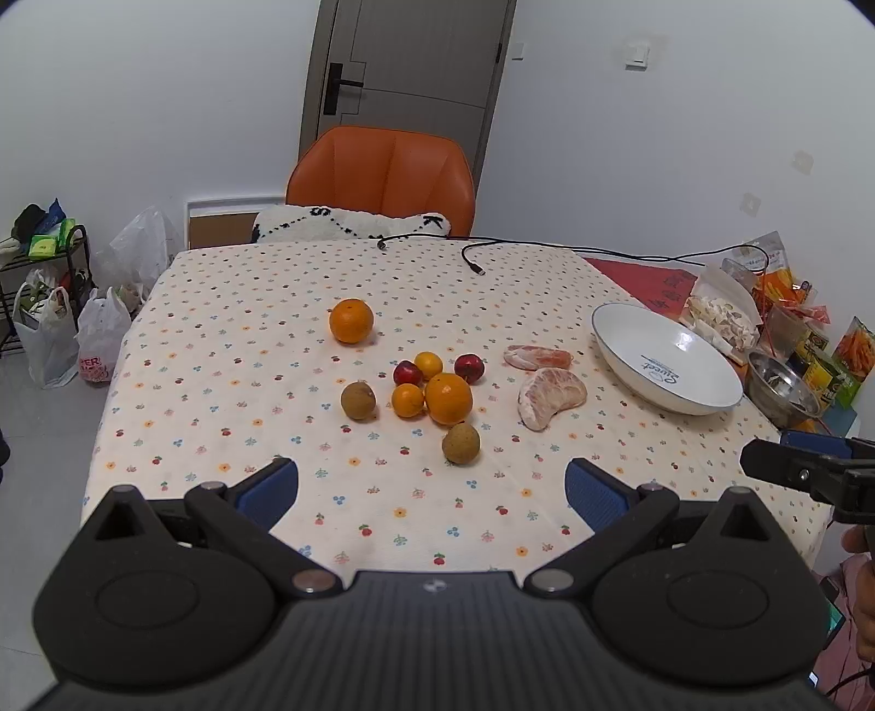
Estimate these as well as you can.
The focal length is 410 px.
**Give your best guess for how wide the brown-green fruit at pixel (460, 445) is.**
0.026 m

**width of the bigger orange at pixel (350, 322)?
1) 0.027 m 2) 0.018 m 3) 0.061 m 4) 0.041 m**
4) 0.041 m

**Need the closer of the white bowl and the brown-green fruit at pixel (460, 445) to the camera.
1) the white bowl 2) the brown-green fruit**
2) the brown-green fruit

